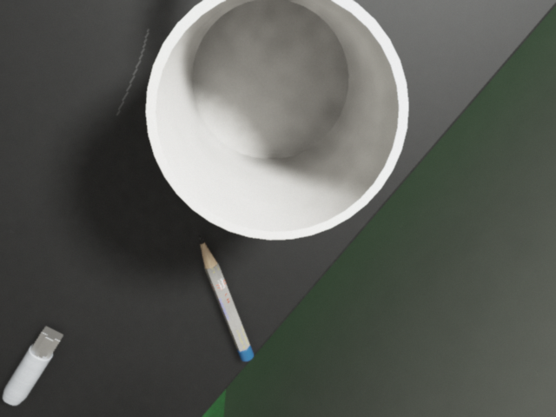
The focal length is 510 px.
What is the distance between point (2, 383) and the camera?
31.8 centimetres

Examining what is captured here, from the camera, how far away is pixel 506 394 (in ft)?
1.507

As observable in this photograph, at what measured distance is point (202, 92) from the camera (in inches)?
10.09

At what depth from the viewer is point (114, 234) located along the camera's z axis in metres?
0.286

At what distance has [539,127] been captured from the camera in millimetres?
653

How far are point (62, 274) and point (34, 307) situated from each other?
29 mm

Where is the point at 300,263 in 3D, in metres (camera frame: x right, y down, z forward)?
(0.013, 0.032, 0.297)

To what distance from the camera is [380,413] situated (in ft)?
1.942

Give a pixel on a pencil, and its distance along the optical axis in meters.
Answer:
[226,303], 0.295 meters

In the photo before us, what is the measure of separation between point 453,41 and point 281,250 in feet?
0.472

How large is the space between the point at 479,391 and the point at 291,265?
11.88 inches

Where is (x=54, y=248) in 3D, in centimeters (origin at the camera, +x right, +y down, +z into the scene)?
(-12.6, 2.3, 28.8)

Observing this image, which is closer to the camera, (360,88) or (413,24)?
(360,88)

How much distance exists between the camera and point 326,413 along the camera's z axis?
0.685 metres

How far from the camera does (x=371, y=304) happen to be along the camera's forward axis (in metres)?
0.750

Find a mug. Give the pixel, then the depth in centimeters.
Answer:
(277, 113), 26.1 centimeters

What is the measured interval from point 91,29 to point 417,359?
50.1 cm

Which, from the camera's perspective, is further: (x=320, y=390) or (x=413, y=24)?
(x=320, y=390)

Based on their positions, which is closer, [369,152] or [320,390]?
[369,152]

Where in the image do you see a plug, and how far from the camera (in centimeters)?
[31,367], 30.0 centimeters
